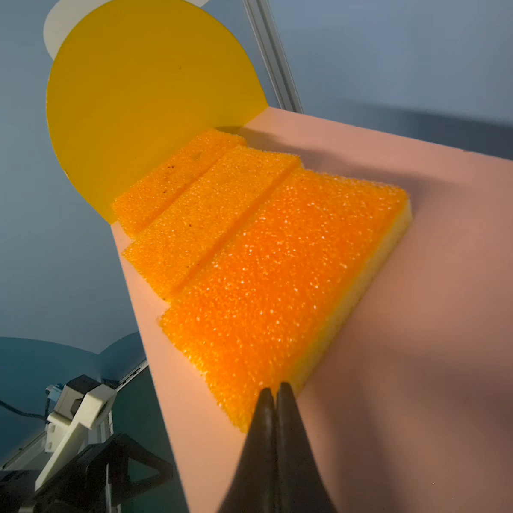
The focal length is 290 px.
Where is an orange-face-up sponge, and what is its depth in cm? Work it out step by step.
Location: (260, 312)
Endpoints: (205, 379), (386, 185)
Span in the image = √((386 - 205)² + (379 - 185)²) = 265 px
True span ≈ 11.3 cm
Depth = focal length × true span / span in the image = 290 × 11.3 / 265 = 12.4 cm
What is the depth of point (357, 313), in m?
0.122
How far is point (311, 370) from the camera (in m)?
0.113
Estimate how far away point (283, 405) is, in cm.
8.0
